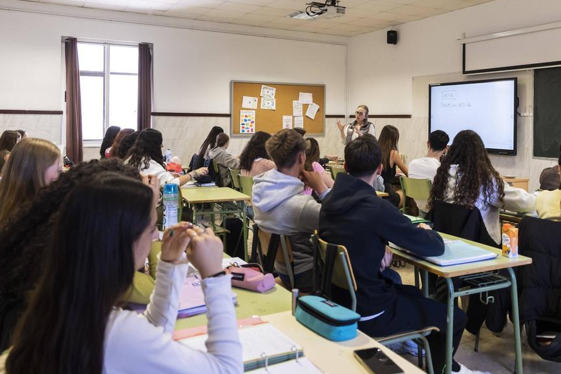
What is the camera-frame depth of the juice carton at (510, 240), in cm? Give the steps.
Edges: (509, 223), (510, 258)
Real size across the view ~ 16.1 cm
Apparent size = sqrt((510 - 509)**2 + (258 - 223)**2) = 35 px
Focal length ~ 500 px
Depth = focal length * real size / apparent size = 500 * 16.1 / 35 = 230.0 cm
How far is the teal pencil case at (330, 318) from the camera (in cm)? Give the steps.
Edges: (296, 305), (357, 332)
Real size across the view ~ 19.7 cm
Apparent size = sqrt((357 - 296)**2 + (332 - 305)**2) = 67 px
Depth = focal length * real size / apparent size = 500 * 19.7 / 67 = 147.0 cm
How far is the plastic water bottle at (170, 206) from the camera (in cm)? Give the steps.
Edges: (170, 182), (170, 226)
Real size across the view ~ 29.1 cm
Apparent size = 226 - 182 = 44 px
Depth = focal length * real size / apparent size = 500 * 29.1 / 44 = 330.7 cm
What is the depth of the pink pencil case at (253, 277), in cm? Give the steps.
Edges: (226, 271), (275, 280)
Real size across the view ~ 18.5 cm
Apparent size = sqrt((275 - 226)**2 + (280 - 271)**2) = 50 px
Depth = focal length * real size / apparent size = 500 * 18.5 / 50 = 185.0 cm
